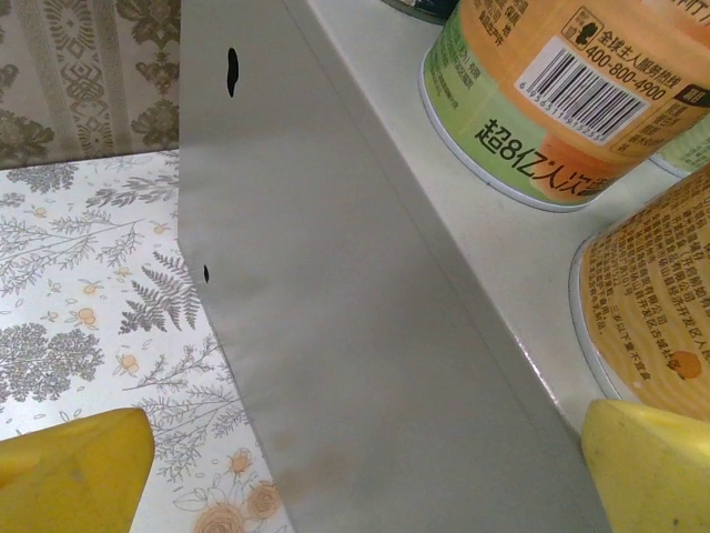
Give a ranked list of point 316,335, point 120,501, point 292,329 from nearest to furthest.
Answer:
1. point 120,501
2. point 316,335
3. point 292,329

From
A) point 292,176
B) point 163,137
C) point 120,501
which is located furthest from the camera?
point 163,137

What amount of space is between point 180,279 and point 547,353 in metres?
0.403

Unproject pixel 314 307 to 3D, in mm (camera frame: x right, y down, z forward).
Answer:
(-20, 18, 197)

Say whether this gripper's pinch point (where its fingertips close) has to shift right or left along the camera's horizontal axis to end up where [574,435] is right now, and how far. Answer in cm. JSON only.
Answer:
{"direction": "right", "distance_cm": 4.7}

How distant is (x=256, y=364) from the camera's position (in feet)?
1.032

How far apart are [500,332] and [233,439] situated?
0.347 metres

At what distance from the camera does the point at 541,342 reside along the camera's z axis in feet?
0.345

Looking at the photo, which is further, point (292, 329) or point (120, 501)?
point (292, 329)

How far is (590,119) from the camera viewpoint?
0.100 metres

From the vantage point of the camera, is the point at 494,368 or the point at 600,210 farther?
the point at 600,210

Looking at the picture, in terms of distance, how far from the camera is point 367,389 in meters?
0.175

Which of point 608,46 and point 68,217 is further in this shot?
point 68,217

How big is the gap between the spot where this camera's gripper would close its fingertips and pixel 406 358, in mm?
52

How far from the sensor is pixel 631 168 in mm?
116

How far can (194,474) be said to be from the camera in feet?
1.197

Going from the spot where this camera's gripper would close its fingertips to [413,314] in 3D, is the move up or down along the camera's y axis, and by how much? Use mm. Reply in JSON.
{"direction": "up", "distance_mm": 20}

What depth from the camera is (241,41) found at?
0.183 metres

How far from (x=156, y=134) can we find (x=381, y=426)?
0.459 metres

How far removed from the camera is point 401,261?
131 mm

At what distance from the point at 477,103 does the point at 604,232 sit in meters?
0.053

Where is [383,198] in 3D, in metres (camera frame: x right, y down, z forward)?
(0.007, -0.021, 0.130)

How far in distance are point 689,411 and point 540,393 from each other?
30 mm

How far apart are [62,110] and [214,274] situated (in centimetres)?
24.5

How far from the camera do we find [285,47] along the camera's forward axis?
0.153 m

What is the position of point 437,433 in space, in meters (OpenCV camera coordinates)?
(0.026, 0.054, 0.140)

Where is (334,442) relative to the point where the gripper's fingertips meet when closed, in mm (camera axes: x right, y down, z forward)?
(-14, 56, 130)
